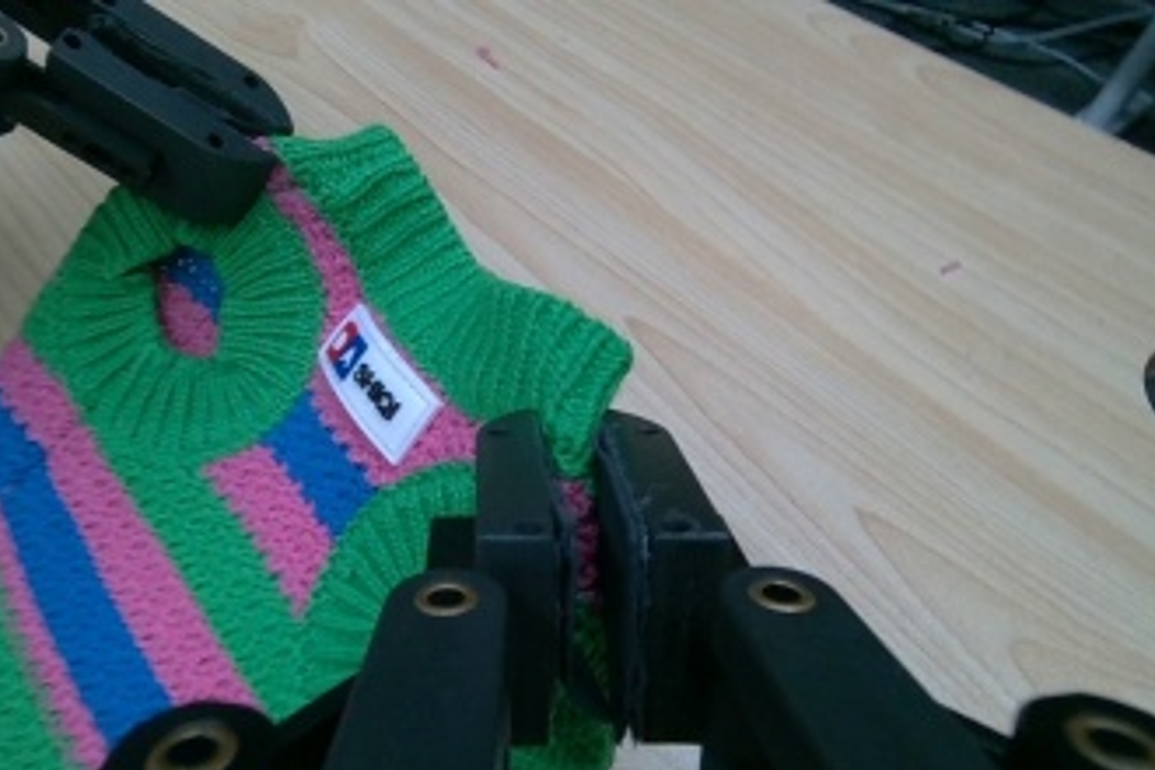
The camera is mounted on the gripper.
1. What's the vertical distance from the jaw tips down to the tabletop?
The tips are 0.062 meters up.
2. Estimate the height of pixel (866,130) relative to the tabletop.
It's 0.000 meters up.
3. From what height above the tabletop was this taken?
The camera is at 0.159 meters.
